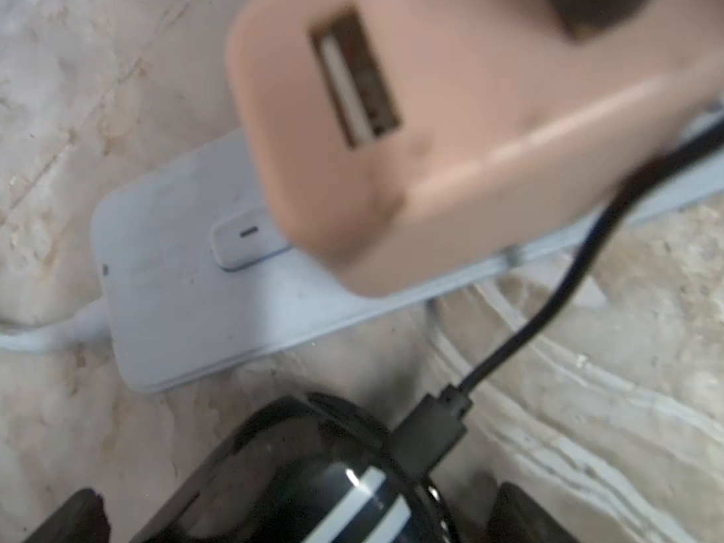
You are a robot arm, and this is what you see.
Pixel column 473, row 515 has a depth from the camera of 10.3 centimeters.
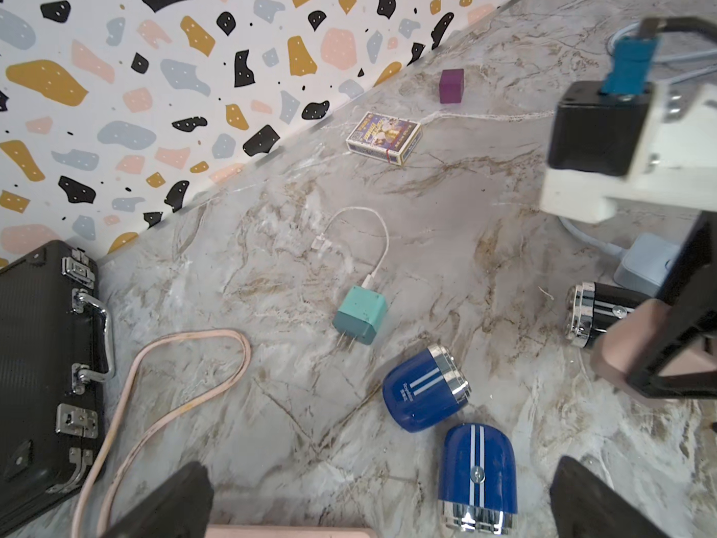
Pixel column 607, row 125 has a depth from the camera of 12.4 centimeters.
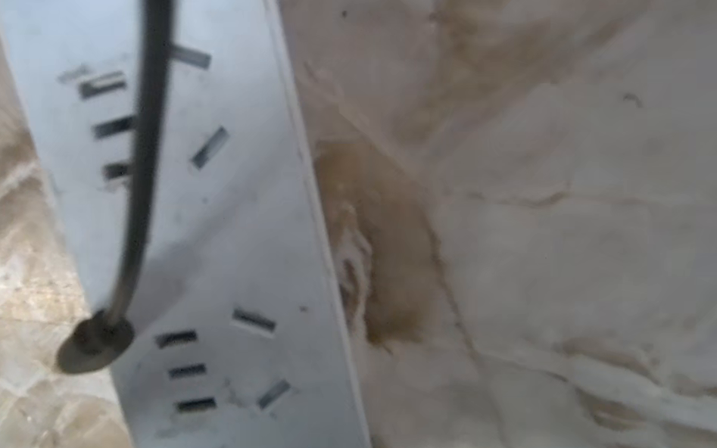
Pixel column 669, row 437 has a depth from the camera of 12.9 centimeters.
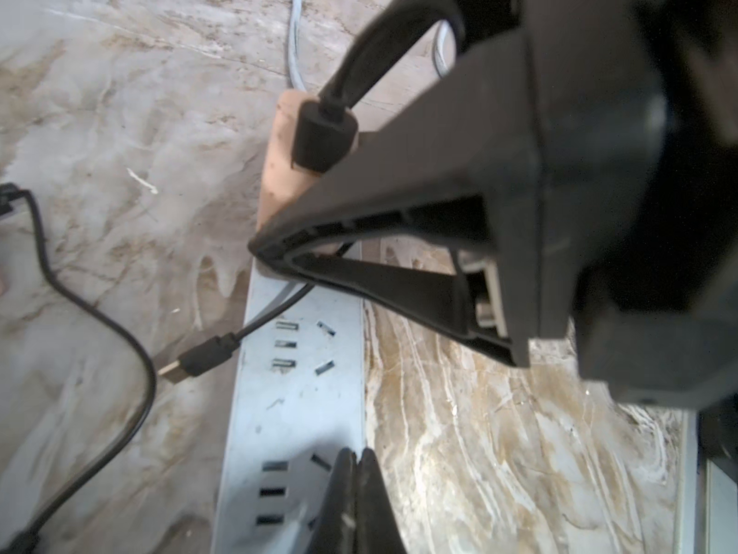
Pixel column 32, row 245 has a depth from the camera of 11.6 centimeters.
